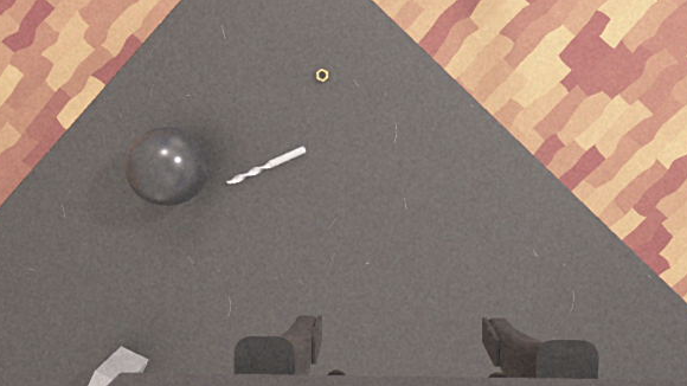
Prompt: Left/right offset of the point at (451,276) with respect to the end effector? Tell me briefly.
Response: 6.4 cm to the right.

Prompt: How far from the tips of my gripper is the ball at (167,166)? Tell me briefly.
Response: Around 28.2 cm, I'd say.

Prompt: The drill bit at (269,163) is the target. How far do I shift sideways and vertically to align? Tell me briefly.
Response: Approximately 10.0 cm to the left and 2.9 cm up.

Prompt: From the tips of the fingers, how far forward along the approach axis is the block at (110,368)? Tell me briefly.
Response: Around 26.3 cm to go.

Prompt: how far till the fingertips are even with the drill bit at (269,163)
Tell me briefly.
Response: Approximately 28.2 cm.

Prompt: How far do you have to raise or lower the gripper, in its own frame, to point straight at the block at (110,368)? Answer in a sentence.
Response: The block at (110,368) is 15.0 cm down.

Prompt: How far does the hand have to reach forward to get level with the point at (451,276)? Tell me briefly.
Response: Around 28.9 cm forward.

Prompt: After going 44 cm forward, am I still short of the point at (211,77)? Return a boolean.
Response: false

